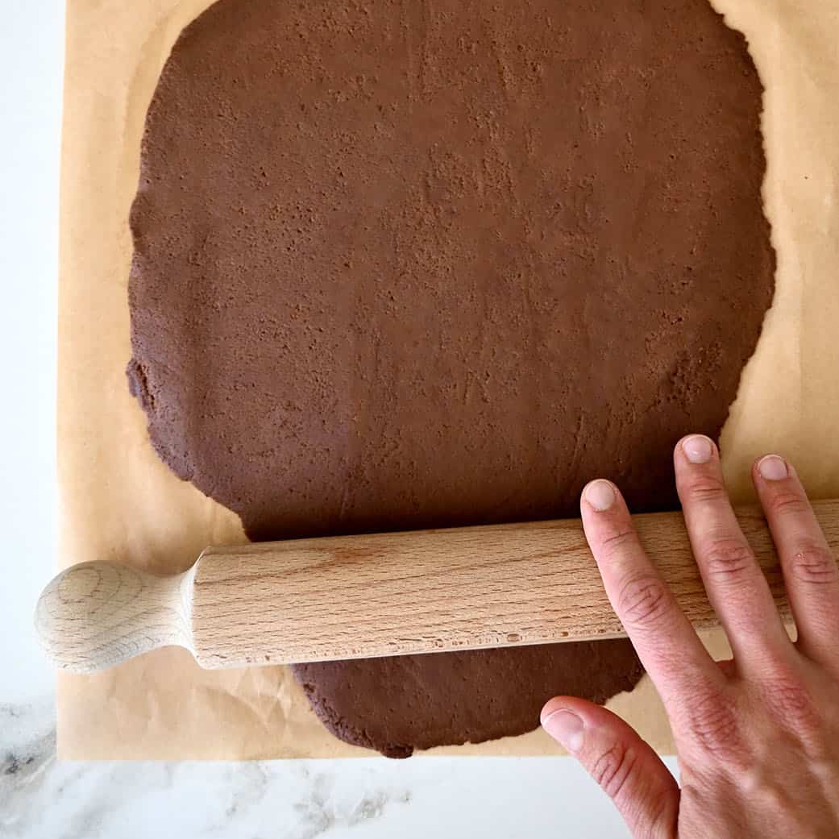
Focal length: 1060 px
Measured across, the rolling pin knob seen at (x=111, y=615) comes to thirty-six millimetres.
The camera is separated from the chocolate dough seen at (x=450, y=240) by four hundred five millimetres.
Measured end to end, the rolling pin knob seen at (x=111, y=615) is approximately fifty-five millimetres.
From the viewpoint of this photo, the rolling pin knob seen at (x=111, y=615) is three hundred seventy-five millimetres away.
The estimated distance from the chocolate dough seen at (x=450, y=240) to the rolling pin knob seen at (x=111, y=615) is one hundred eighty millimetres.
